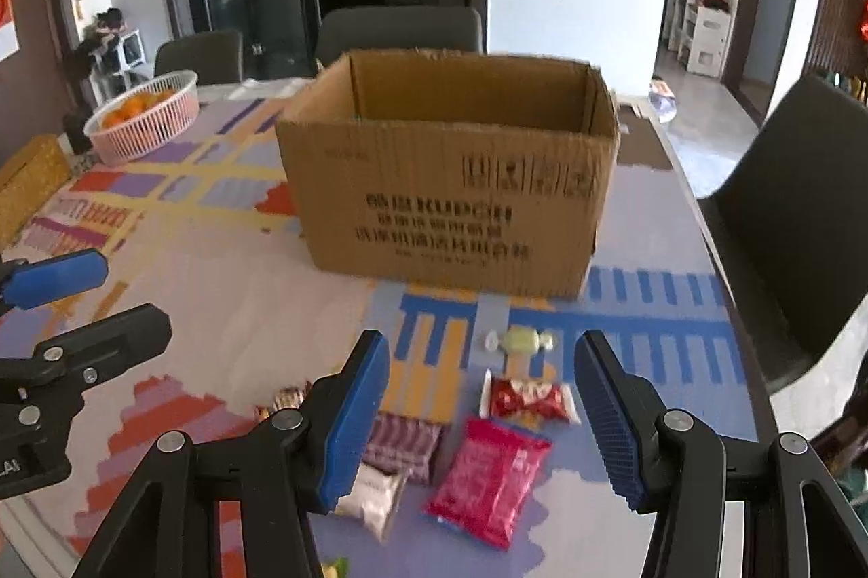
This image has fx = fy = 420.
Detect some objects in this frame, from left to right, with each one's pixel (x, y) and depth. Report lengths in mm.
pink plastic basket: [131, 140]; 506 mm
dark gray chair: [216, 56]; 786 mm
brown wrapped candy: [292, 397]; 242 mm
purple striped snack packet: [396, 443]; 230 mm
dark gray chair: [451, 28]; 769 mm
cardboard box: [491, 173]; 256 mm
red wrapped candy: [491, 478]; 209 mm
red wrapped candy: [502, 398]; 247 mm

